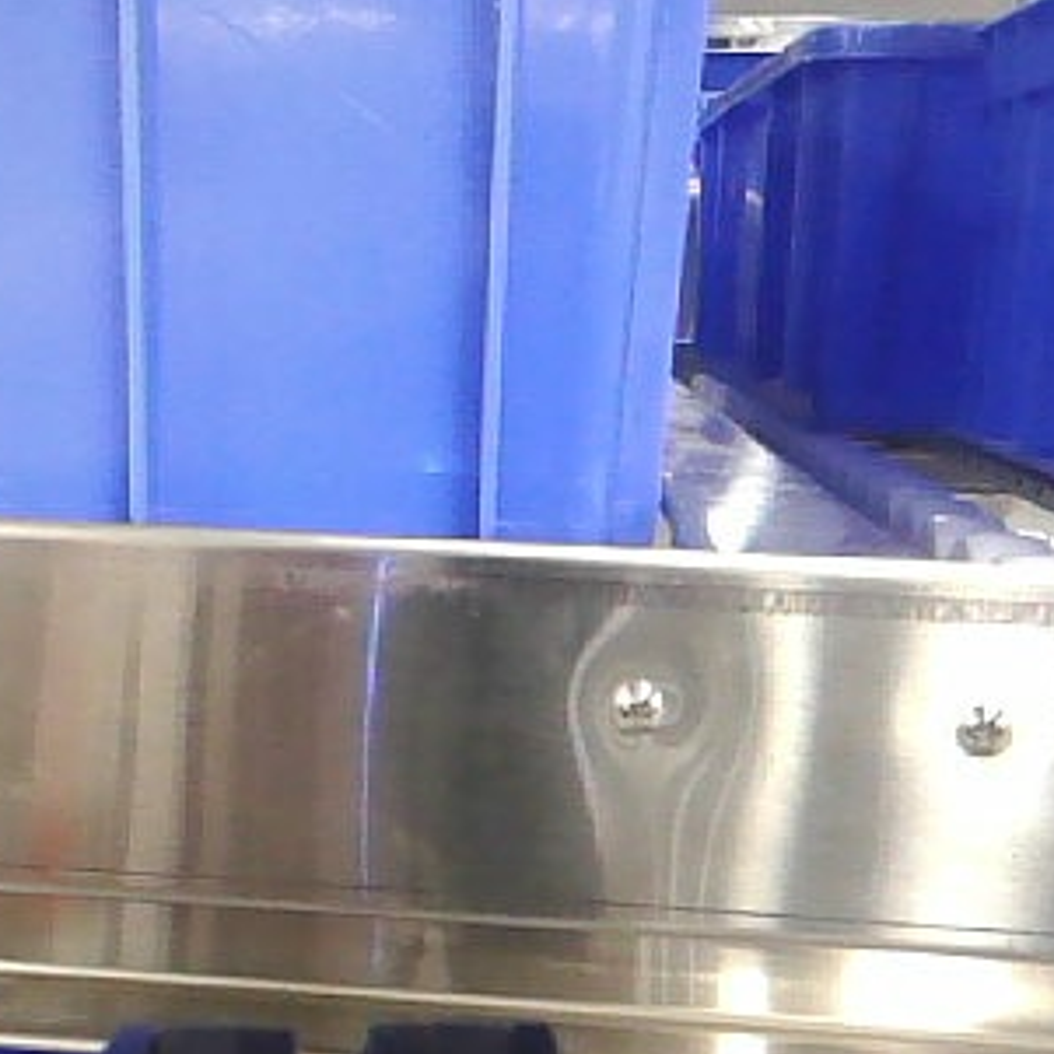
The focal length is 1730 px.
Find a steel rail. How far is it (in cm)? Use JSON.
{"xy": [341, 793], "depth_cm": 30.2}
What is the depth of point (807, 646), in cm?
28.5
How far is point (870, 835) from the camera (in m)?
0.294
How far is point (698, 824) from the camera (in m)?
0.296
